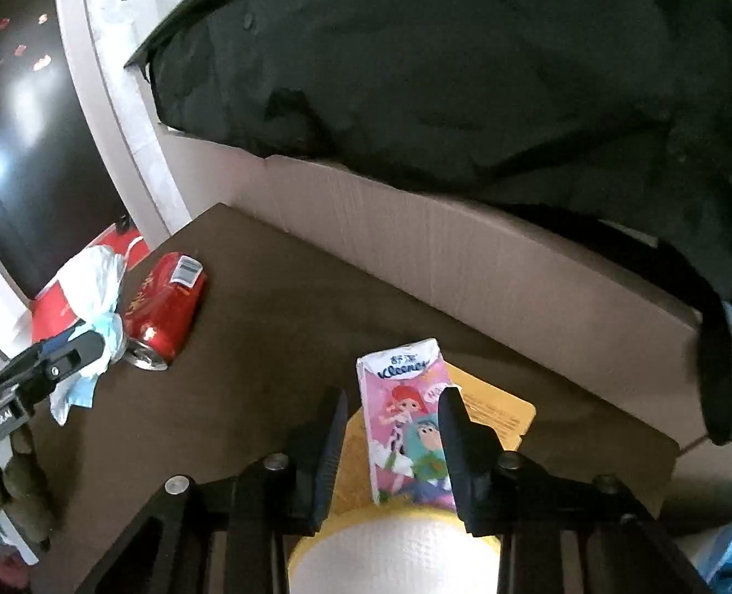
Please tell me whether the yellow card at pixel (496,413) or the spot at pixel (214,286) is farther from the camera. The spot at pixel (214,286).
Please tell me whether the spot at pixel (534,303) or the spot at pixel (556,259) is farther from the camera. The spot at pixel (534,303).
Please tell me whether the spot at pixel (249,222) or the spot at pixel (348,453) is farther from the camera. The spot at pixel (249,222).
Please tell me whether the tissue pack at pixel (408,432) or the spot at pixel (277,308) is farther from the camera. The spot at pixel (277,308).
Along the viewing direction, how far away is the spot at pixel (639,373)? 5.8 in.
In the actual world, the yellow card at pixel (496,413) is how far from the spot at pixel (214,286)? 11.2 in.
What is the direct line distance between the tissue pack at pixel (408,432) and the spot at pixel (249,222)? 13.1 in.
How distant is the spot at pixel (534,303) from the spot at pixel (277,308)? 8.1 in.
